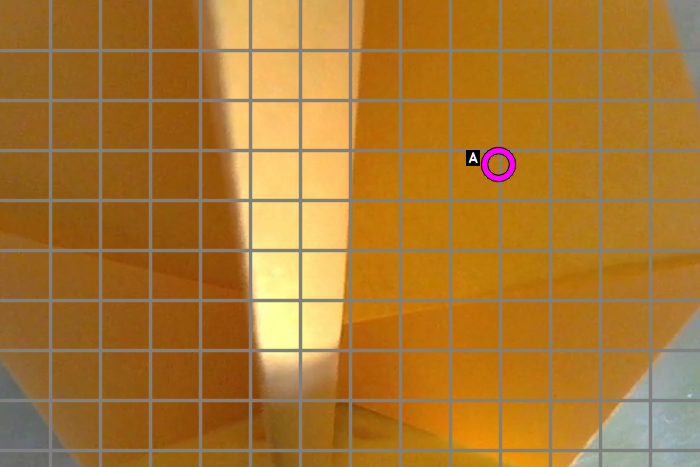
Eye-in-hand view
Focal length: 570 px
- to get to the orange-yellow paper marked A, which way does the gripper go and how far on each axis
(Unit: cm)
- Right 2.5 centimeters, up 4.1 centimeters and forward 0.4 centimeters.
